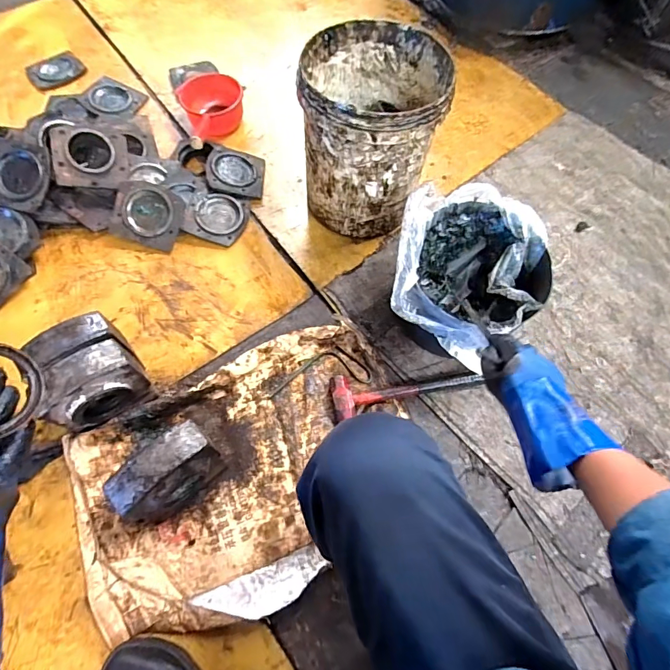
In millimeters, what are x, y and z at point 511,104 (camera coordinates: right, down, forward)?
(511, -667, 1161)

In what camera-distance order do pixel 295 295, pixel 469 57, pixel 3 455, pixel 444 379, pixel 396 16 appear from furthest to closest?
pixel 396 16 > pixel 469 57 > pixel 295 295 > pixel 444 379 > pixel 3 455

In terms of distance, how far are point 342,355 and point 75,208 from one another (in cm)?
71.6

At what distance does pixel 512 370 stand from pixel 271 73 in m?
1.18

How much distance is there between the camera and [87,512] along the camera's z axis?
2.268ft

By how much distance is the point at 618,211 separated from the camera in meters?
0.97

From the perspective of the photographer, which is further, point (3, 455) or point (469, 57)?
point (469, 57)

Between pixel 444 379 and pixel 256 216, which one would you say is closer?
pixel 444 379

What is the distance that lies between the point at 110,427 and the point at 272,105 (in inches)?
37.98

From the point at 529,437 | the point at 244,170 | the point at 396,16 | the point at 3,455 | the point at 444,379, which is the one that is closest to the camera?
the point at 3,455

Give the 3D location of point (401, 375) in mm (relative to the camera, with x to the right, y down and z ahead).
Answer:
(137, 83, 823)

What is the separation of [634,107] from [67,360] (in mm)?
1537

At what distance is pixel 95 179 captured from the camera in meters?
0.91

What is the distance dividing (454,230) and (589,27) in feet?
3.43

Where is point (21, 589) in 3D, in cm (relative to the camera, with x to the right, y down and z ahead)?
(-52.1, 42.3, 66.8)

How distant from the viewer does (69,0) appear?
4.614 ft

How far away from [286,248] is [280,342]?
10.00 inches

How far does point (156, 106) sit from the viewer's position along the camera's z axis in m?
1.16

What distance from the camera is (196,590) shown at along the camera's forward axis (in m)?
0.65

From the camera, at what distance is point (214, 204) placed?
964mm

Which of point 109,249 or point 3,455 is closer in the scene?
point 3,455

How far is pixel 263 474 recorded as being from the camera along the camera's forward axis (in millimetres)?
737

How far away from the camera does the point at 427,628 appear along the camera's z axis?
1.046 feet
